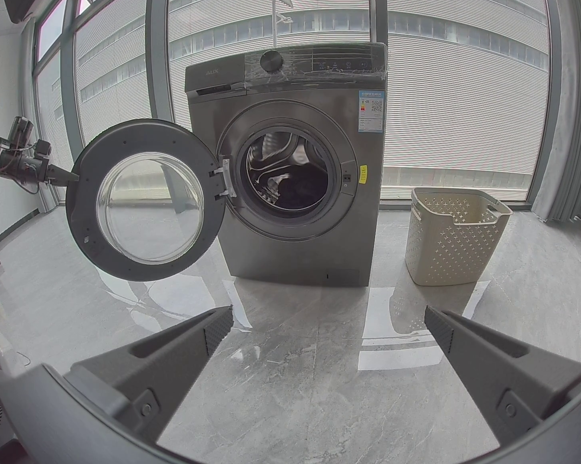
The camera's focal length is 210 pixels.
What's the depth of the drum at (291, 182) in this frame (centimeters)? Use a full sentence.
Seen from the camera, the drum at (291, 182) lies at a depth of 66.9 centimeters.

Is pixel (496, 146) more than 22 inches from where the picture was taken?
Yes.

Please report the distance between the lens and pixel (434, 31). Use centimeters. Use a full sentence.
Along the camera's viewing axis, pixel (434, 31) is 65.4 centimeters out.

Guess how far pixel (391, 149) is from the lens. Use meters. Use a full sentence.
Along the camera's viewing axis, pixel (391, 149) is 1.146 meters out.

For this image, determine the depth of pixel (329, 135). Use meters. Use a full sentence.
Pixel (329, 135) has a depth from the camera of 0.514 meters.

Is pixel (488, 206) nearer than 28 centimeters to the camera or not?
No.

